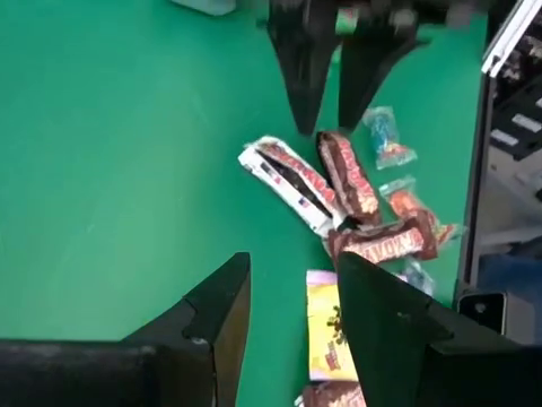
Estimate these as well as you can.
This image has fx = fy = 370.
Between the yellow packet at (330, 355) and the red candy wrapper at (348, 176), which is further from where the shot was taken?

Probably the red candy wrapper.

